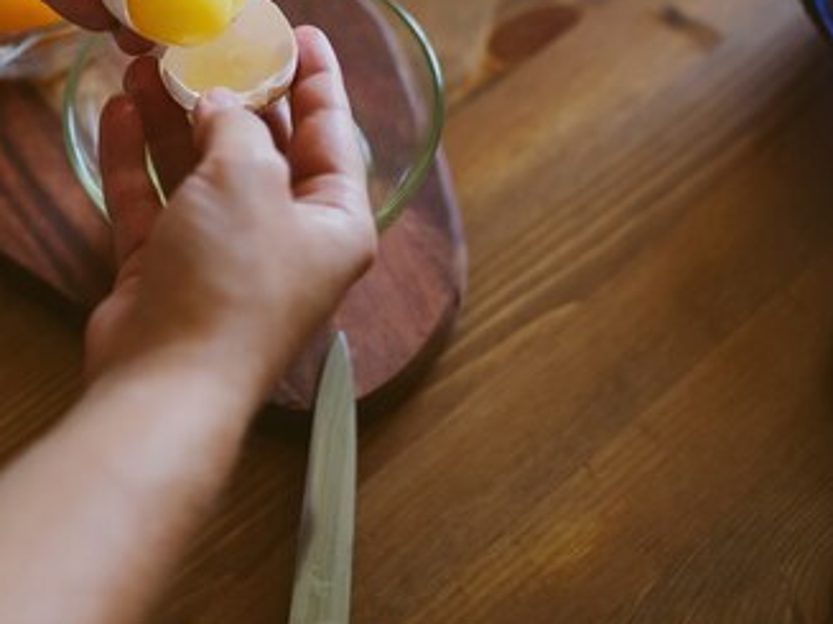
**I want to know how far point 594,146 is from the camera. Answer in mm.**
Somewhere near 776 mm.

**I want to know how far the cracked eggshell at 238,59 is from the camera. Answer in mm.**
Somewhere near 718 mm.

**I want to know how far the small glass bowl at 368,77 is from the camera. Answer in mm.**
Somewhere near 775 mm.

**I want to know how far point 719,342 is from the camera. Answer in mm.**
Somewhere near 733 mm.

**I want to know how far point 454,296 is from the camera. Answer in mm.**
Somewhere near 734 mm.

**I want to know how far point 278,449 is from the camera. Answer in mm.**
Somewhere near 717 mm.

